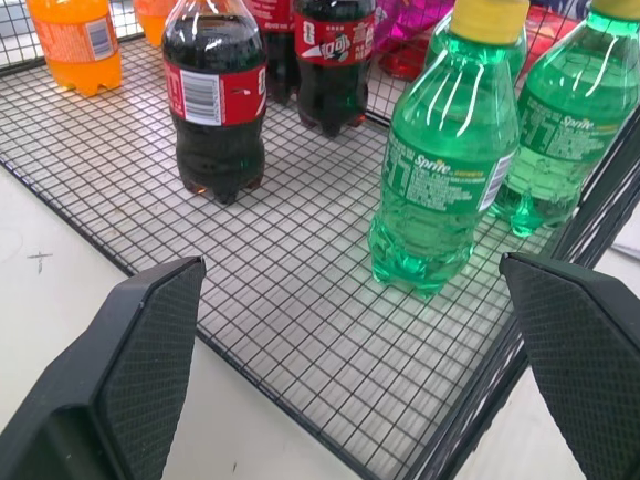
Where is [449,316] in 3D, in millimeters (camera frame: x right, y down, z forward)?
(80, 47, 269)

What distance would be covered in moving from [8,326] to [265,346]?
0.141 meters

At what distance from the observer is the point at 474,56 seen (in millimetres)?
186

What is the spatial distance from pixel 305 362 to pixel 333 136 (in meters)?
0.236

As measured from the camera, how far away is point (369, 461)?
200 mm

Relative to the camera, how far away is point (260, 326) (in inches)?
9.83

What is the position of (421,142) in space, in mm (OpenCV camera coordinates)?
(47, -45, 203)

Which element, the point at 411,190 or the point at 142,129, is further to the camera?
the point at 142,129

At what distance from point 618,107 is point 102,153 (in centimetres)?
36.4

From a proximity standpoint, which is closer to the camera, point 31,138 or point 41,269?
point 41,269

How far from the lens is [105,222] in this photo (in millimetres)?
297

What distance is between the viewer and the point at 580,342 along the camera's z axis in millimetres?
75

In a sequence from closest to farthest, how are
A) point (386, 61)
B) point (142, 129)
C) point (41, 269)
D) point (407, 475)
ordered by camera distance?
point (407, 475) < point (41, 269) < point (142, 129) < point (386, 61)

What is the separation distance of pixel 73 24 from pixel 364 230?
0.289 meters

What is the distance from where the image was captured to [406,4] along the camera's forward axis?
44.7 centimetres

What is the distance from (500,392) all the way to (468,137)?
11.7 centimetres

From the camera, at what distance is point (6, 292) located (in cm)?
24.9

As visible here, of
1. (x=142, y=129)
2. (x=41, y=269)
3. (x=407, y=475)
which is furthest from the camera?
(x=142, y=129)

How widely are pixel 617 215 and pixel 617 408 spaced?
75 mm

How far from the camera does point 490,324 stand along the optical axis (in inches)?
10.46

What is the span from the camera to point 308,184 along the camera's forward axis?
354mm

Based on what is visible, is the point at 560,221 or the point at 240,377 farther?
the point at 560,221

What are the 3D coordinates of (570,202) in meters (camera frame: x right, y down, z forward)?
(0.175, -0.026, 0.304)
